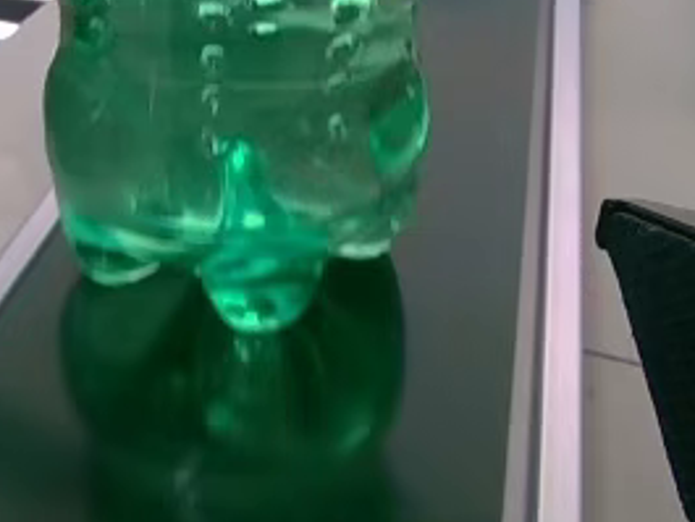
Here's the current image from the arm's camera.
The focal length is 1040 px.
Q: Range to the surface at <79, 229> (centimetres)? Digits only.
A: 16.3
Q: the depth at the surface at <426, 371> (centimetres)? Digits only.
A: 16.1
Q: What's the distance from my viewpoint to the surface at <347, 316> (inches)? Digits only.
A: 6.6
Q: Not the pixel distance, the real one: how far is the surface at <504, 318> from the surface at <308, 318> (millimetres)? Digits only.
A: 31
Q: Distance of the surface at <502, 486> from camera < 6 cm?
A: no
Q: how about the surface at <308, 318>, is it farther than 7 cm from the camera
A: yes
